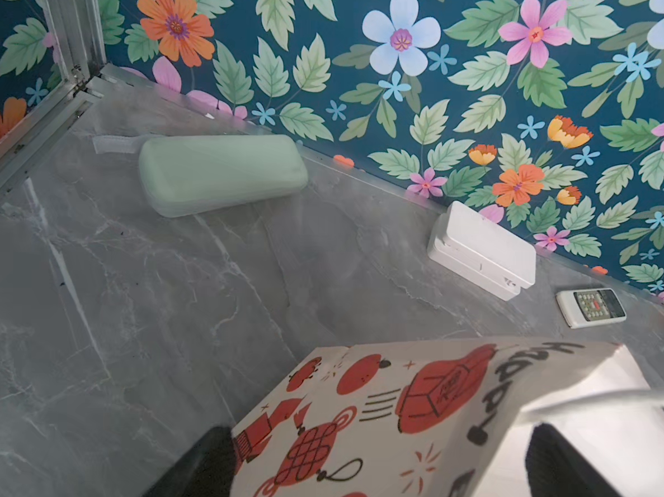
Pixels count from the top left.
Q1. Along the gripper's pointing direction, would the paper bag at <382, 447> lie beyond a 2.9 inches advance?
(1) Yes
(2) No
A1. (2)

